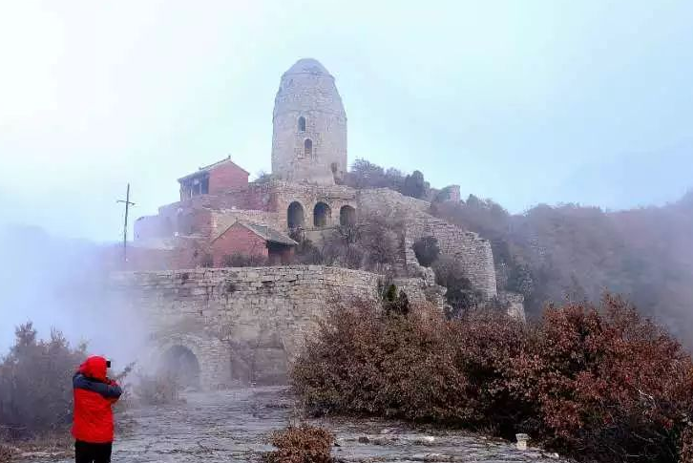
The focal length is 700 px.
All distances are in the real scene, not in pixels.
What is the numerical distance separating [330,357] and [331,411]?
0.92 meters

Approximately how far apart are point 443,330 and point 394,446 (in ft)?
9.86

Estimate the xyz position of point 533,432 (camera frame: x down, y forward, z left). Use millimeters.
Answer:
(2496, 9189, -2293)

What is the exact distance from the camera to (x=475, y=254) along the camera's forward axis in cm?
3787

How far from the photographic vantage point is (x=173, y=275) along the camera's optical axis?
74.8 ft

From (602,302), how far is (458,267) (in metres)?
26.8

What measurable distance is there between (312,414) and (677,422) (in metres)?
7.37

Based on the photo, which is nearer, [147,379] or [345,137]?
[147,379]

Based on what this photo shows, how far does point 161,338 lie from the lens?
876 inches

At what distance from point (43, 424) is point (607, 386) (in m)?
7.16

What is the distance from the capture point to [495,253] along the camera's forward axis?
144 ft

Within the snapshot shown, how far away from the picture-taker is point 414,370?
35.1 ft

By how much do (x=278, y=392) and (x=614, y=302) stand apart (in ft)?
32.1

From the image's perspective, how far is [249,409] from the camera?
13466mm

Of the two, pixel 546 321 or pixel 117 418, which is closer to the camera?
pixel 546 321

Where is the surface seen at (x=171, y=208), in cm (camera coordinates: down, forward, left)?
(-139, 4276, 1088)

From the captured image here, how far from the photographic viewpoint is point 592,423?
7545 mm

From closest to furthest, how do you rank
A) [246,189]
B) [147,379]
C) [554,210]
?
1. [147,379]
2. [246,189]
3. [554,210]

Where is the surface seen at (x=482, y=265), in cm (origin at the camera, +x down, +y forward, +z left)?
(177, 3772, -700)

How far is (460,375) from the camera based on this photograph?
10.0m

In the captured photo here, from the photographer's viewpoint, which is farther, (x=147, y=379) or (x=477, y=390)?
(x=147, y=379)

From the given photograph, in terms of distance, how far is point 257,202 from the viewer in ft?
128

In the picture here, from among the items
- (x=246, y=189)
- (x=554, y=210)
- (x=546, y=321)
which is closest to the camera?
(x=546, y=321)
